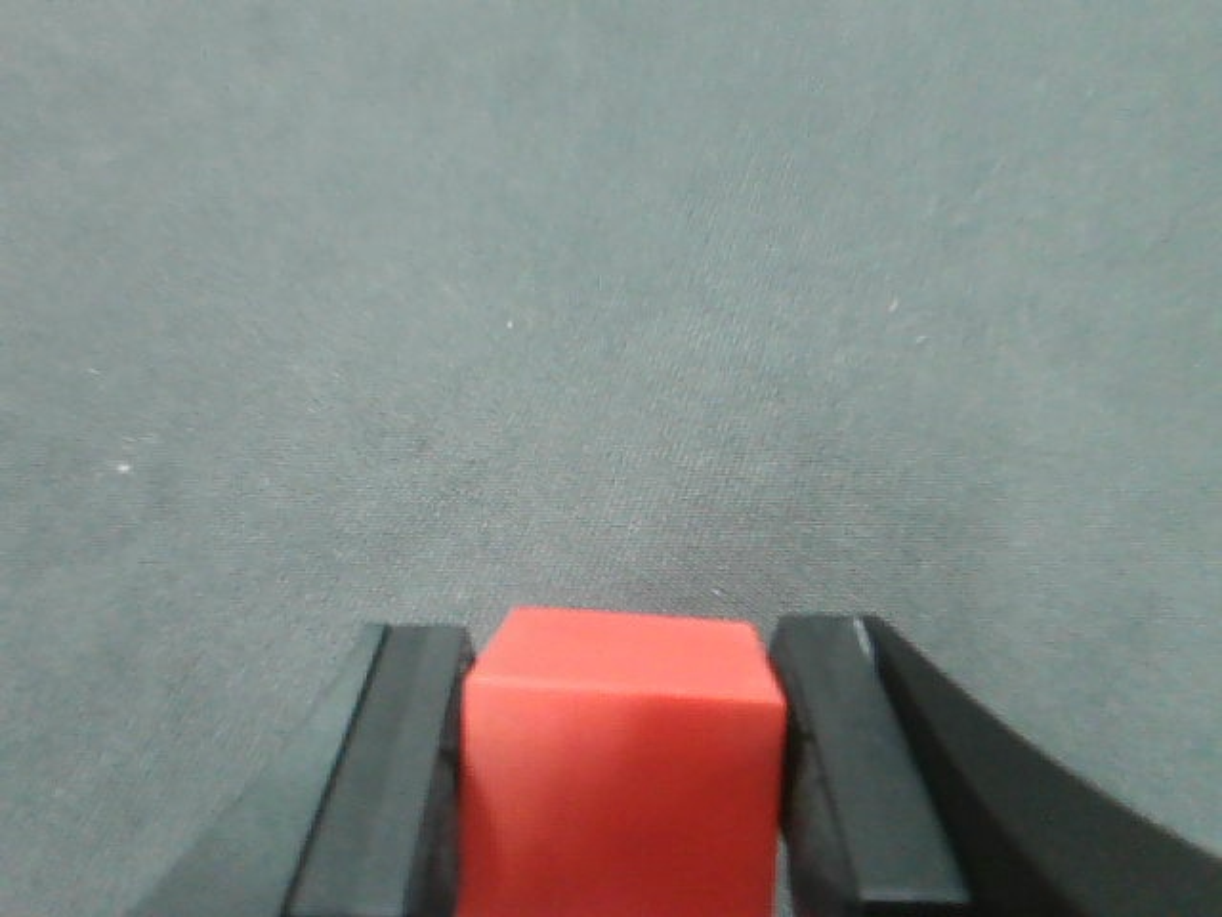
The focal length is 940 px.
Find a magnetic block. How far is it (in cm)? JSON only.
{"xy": [625, 734], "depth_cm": 9.6}
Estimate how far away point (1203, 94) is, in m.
0.398
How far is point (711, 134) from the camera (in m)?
0.398
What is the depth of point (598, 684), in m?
0.097
